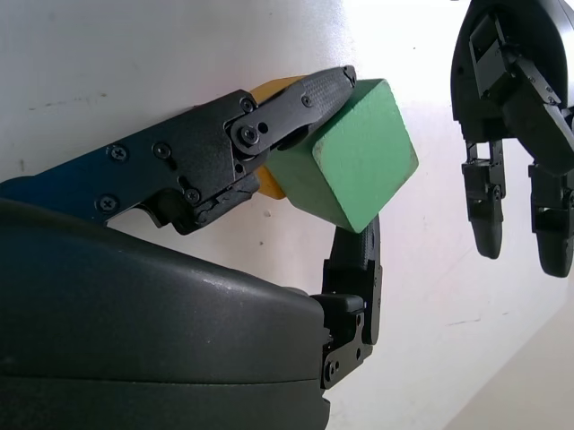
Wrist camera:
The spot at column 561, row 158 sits 19.8 cm from the camera.
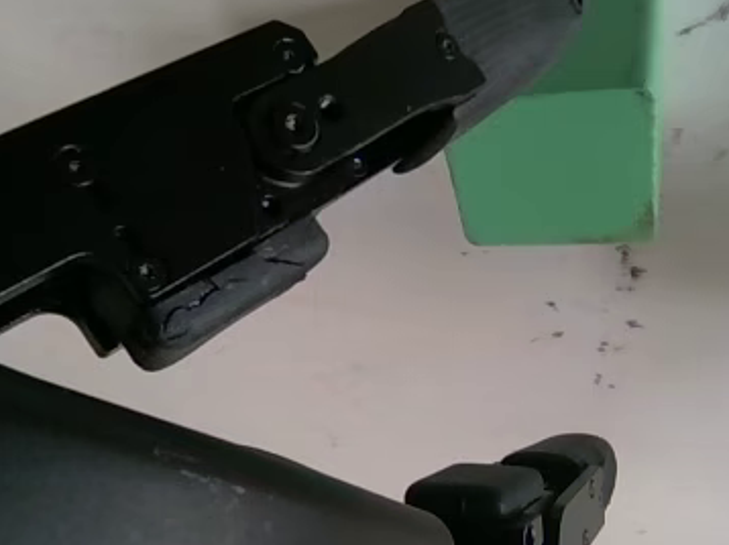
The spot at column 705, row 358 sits 29.9 cm from the camera.
